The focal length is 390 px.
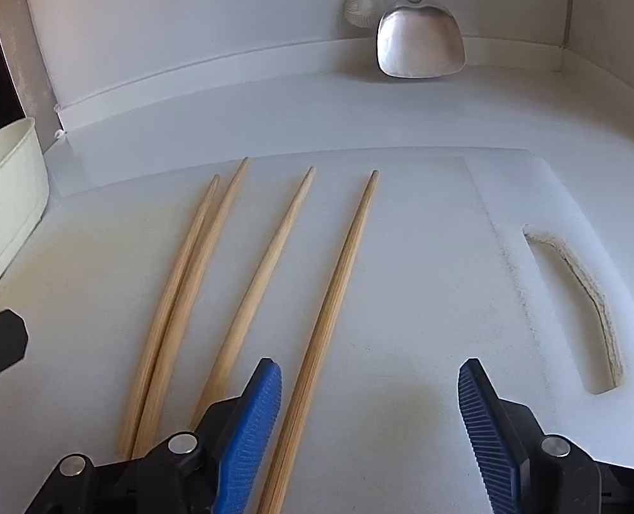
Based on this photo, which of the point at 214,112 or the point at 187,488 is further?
the point at 214,112

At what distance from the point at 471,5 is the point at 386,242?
0.403 metres

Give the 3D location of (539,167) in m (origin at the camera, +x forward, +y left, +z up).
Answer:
(0.222, -0.143, 0.061)

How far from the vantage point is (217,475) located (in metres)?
0.069

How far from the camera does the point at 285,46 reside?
43.6cm

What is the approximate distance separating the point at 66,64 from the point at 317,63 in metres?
0.375

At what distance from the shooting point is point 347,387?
0.435 ft

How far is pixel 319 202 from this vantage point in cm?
21.6

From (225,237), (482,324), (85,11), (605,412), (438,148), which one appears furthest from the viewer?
(85,11)

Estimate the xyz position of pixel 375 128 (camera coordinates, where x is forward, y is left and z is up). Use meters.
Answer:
(0.299, -0.045, 0.103)

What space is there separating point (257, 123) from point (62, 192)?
0.204 metres

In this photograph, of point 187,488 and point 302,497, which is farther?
point 302,497

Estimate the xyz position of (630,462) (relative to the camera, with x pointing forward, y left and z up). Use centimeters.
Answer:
(8.8, -10.6, -7.1)

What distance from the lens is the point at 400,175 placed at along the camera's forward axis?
0.227 m

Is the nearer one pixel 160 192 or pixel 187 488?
pixel 187 488

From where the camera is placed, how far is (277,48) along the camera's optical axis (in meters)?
0.438

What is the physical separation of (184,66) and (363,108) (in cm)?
27.6

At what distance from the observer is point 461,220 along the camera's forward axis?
190 mm

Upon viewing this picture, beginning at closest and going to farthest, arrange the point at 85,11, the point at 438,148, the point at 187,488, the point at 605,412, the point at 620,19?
1. the point at 187,488
2. the point at 605,412
3. the point at 438,148
4. the point at 620,19
5. the point at 85,11

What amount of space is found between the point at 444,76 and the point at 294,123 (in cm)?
19.8

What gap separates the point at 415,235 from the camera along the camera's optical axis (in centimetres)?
18.6

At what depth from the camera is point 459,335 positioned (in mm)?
141

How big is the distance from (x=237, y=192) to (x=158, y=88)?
0.345m
